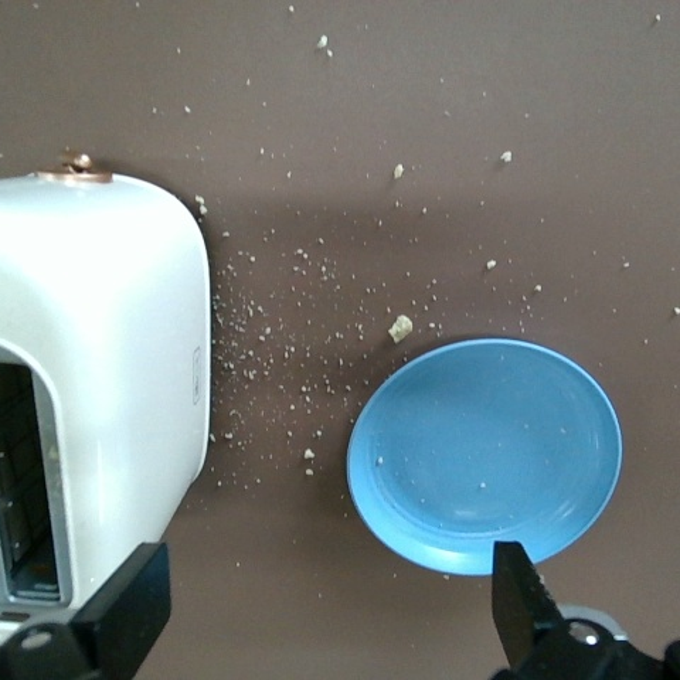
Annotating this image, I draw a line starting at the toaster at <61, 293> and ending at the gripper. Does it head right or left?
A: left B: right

B: right

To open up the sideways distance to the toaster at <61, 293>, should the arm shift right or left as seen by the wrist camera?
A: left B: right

B: right

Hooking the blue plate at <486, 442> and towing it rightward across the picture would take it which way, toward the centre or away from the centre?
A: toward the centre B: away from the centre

B: away from the centre

